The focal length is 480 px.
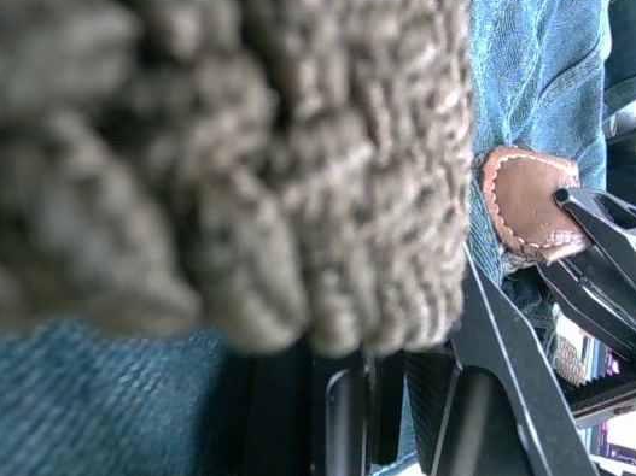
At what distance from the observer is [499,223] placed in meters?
0.127

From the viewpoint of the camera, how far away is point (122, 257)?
1.81 inches

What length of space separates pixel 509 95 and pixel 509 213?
0.139 feet

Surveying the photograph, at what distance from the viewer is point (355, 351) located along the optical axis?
0.063 metres

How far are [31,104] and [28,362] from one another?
0.030 m

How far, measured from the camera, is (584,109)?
0.220 metres

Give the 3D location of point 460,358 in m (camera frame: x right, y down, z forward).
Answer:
(0.018, 0.015, 0.060)

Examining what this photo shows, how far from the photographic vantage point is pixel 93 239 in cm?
4.5

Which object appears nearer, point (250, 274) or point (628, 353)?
point (250, 274)

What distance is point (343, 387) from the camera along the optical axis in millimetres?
62

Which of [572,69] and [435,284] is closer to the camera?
[435,284]

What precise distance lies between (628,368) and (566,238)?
0.052 m

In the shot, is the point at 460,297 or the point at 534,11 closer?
the point at 460,297

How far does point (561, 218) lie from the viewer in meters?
0.128

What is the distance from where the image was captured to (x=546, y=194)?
13.0 centimetres

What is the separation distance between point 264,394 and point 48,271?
0.030 metres

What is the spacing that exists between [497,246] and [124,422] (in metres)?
0.099

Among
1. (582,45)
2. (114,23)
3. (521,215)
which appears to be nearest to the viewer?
(114,23)

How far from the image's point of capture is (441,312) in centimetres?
6.1

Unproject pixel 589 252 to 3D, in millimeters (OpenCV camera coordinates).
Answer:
(82, 4, 139)

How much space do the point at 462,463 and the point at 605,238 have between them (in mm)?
95

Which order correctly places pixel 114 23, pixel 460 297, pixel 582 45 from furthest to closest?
pixel 582 45 > pixel 460 297 > pixel 114 23

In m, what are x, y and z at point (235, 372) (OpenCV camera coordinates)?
(-0.012, 0.020, 0.071)
